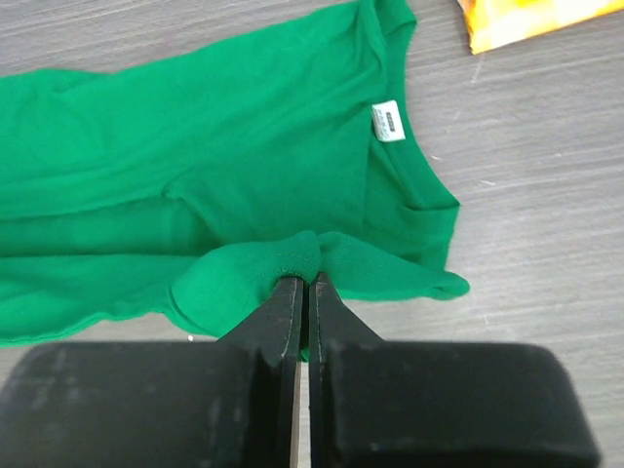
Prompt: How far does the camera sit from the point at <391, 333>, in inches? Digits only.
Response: 13

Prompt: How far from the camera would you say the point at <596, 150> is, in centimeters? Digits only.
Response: 31

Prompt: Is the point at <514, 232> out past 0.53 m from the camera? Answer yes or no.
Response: No

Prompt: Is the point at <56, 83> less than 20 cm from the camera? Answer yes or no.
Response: No

